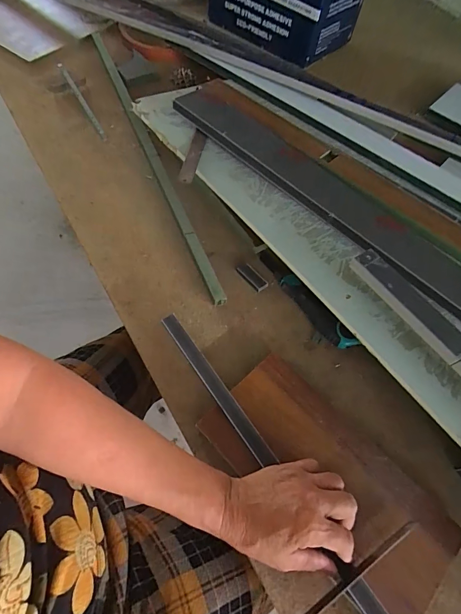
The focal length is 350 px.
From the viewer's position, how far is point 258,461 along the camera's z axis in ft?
1.218

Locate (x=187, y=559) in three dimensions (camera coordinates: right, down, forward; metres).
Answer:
(-0.045, 0.261, 0.363)

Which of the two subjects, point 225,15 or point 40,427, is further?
point 225,15

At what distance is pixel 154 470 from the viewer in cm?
30.4

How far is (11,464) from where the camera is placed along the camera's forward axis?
0.975 ft

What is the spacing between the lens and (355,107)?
0.575m

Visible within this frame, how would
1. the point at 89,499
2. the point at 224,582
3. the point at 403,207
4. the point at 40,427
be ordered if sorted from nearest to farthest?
the point at 40,427
the point at 89,499
the point at 224,582
the point at 403,207

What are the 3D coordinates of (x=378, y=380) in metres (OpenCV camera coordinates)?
(0.184, 0.091, 0.435)

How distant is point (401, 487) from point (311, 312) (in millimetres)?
221

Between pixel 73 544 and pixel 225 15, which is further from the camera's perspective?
pixel 225 15

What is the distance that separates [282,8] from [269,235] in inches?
20.13

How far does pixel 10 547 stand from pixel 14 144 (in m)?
1.462

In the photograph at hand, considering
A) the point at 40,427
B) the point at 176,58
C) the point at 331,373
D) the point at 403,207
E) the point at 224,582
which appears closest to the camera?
the point at 40,427

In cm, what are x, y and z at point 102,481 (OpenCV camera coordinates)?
(-10.8, 14.8, 29.8)

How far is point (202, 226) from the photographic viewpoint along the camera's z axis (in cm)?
53.0

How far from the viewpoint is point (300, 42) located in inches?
27.95

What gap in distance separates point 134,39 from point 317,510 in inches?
33.08

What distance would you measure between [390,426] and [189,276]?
31.3 cm

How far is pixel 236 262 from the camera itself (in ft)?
1.674

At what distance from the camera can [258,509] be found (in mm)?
318

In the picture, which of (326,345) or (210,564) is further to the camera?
(326,345)

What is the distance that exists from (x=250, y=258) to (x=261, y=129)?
0.663ft

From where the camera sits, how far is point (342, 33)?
725 mm
